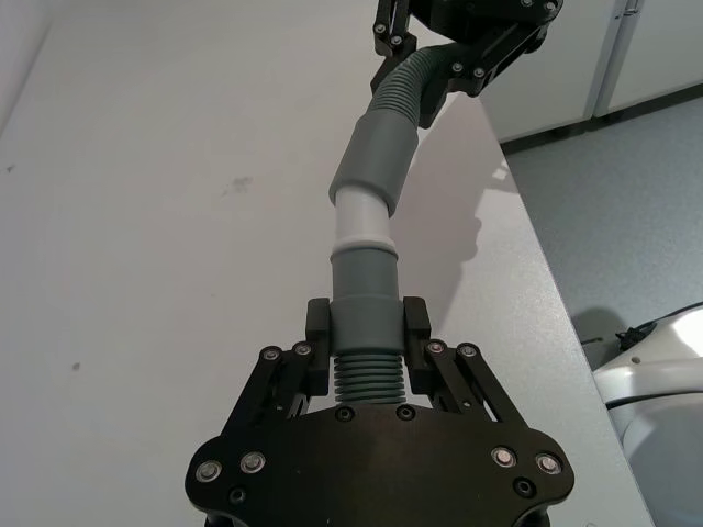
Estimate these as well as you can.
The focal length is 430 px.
<question>Of the spot at (192, 400) and the spot at (366, 199), which is a longer way from the camera?</question>
<answer>spot at (192, 400)</answer>
<question>camera to the spot at (358, 417) distance pls
Answer in centimeters. Round it. Digits only.</question>
<answer>11</answer>
<question>am i right that the spot at (468, 377) is further from camera than the spot at (449, 216)</question>
<answer>no</answer>
<question>Is the spot at (192, 195) further away from the camera than the spot at (477, 212)?</question>
<answer>yes</answer>
<question>Can you measure the spot at (366, 199) to the spot at (192, 195)? Answer in centimeters. Round it. Digits only.</question>
<answer>20</answer>
